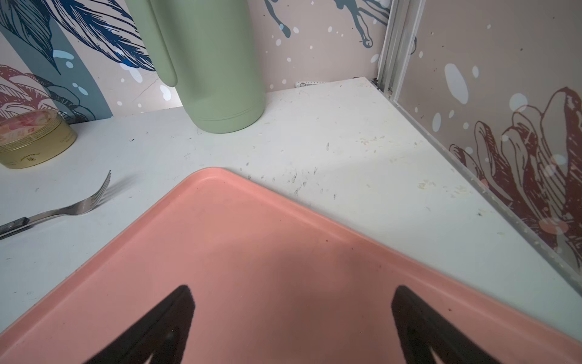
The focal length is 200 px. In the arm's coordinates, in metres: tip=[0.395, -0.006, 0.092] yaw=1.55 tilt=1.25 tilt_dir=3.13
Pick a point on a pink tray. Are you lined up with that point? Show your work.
Pink tray: pixel (294, 283)
Where the gripper would land if lowered vertically: (297, 335)
Error right in the picture: about -0.003 m
Error up in the picture: about 0.034 m
Picture right, in the arm's axes = (cos(yaw), sin(yaw)) = (cos(1.55), sin(1.55)) = (0.021, 1.000)
Picture up, in the arm's axes = (-sin(yaw), cos(yaw)) = (-1.000, 0.021)
Move = error right * picture right + error up * picture up = -0.003 * (0.021, 1.000) + 0.034 * (-1.000, 0.021) = (-0.034, -0.002) m
New position = tip + move = (0.395, -0.006) + (-0.034, -0.002) = (0.361, -0.008) m
Length of the move = sqrt((-0.034)^2 + (-0.002)^2) = 0.034 m
Lined up (within 0.02 m)? 0.034 >= 0.02, so no
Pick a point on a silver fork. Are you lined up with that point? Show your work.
Silver fork: pixel (83, 206)
Where the gripper would land if lowered vertically: (297, 335)
Error right in the picture: about -0.264 m
Error up in the picture: about 0.124 m
Picture right, in the arm's axes = (cos(yaw), sin(yaw)) = (cos(1.55), sin(1.55)) = (0.021, 1.000)
Picture up, in the arm's axes = (-sin(yaw), cos(yaw)) = (-1.000, 0.021)
Move = error right * picture right + error up * picture up = -0.264 * (0.021, 1.000) + 0.124 * (-1.000, 0.021) = (-0.130, -0.261) m
New position = tip + move = (0.395, -0.006) + (-0.130, -0.261) = (0.265, -0.267) m
Length of the move = sqrt((-0.130)^2 + (-0.261)^2) = 0.292 m
Lined up (within 0.02 m)? 0.292 >= 0.02, so no
